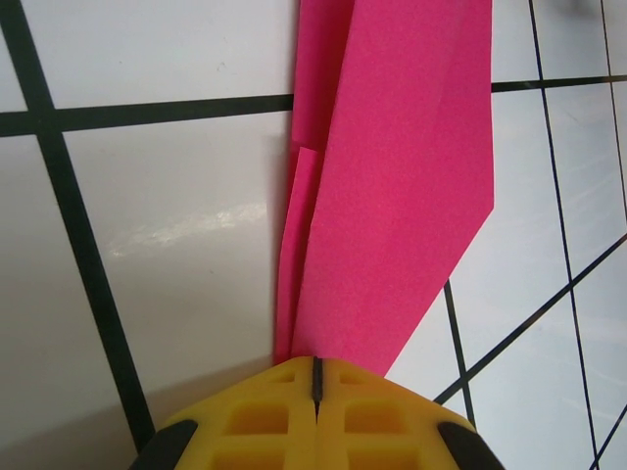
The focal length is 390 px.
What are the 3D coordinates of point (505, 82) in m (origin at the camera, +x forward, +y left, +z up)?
(0.160, -0.081, 0.065)

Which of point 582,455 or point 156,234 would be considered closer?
point 156,234

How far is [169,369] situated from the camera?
0.077m

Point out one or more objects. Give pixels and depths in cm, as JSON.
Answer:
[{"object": "paper plane", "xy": [392, 197], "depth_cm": 11.2}]

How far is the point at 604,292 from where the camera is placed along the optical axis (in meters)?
0.224

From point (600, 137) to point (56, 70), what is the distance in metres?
0.270

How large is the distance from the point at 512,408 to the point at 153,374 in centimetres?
14.7

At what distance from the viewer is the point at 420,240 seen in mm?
123

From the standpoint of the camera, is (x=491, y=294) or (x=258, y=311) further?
(x=491, y=294)

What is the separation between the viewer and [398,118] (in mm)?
114

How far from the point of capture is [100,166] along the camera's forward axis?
71 mm

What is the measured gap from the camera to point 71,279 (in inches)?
2.66

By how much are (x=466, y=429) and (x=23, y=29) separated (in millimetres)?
99

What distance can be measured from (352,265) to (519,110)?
0.399 ft

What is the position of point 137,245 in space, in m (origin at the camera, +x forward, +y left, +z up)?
(0.074, 0.033, -0.002)

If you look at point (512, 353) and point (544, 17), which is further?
point (544, 17)

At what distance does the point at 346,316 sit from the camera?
0.100 metres

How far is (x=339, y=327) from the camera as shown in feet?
0.325
